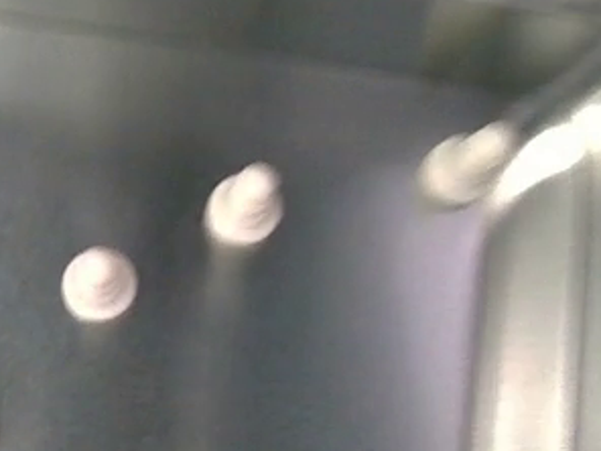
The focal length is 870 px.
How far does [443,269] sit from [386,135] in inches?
1.36

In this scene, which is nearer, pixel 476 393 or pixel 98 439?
pixel 98 439

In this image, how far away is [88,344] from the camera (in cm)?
18.9

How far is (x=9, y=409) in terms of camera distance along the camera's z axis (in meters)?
0.182

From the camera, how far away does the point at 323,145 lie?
0.213 meters

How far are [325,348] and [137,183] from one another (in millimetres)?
58

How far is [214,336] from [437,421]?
55mm

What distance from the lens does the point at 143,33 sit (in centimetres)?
20.8

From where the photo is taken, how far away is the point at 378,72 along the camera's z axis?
0.718ft

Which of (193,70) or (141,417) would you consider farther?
(193,70)

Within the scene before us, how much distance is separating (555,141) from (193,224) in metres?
0.091

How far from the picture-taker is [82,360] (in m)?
0.188

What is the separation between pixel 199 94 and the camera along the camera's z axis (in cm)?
21.0

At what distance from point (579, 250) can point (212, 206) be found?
8.8cm

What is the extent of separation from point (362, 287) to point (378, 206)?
0.065 feet

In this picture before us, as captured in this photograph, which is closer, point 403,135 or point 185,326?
point 185,326

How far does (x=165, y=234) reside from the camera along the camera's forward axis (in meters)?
0.199

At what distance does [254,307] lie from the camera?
199mm

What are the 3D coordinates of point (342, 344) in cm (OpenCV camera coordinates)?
(0.9, 2.8, 20.2)

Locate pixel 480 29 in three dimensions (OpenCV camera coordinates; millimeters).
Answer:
(37, -40, 195)

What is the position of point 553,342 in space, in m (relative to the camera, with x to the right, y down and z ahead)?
(0.059, 0.028, 0.212)
